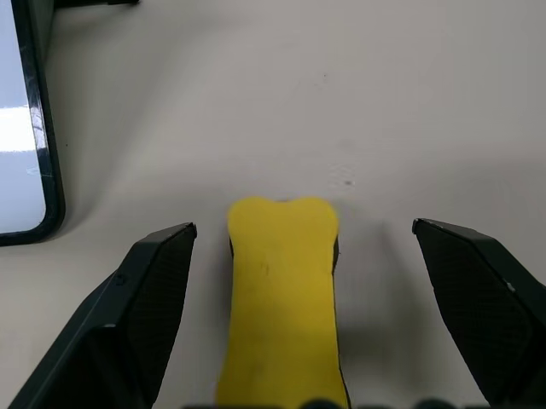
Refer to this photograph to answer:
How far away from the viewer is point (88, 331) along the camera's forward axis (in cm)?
5.7

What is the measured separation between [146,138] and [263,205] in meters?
0.056

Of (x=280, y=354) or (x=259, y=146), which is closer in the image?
(x=280, y=354)

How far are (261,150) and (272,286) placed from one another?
0.055 meters

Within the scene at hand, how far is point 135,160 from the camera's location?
12.3cm

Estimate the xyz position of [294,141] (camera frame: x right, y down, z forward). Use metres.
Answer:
(0.010, -0.024, 0.129)

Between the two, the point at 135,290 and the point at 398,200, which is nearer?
the point at 135,290

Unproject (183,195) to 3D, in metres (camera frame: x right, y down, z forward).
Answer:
(-0.030, -0.003, 0.119)

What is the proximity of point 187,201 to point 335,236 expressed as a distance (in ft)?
0.174

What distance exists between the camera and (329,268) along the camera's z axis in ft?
0.309

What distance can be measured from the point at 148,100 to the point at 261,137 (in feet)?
0.156

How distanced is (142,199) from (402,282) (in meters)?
0.092

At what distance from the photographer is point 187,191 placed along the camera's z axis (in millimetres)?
120

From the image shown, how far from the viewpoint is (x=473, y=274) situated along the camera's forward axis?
73 mm

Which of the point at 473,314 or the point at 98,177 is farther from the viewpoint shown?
the point at 98,177

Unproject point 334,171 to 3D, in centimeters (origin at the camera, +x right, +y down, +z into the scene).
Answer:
(2.4, -1.2, 12.4)

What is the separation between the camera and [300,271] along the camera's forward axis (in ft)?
0.309

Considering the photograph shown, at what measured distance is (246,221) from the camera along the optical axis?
0.333 feet

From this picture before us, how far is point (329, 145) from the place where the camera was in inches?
5.05

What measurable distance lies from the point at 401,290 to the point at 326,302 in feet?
0.104

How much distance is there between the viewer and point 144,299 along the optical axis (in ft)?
0.216
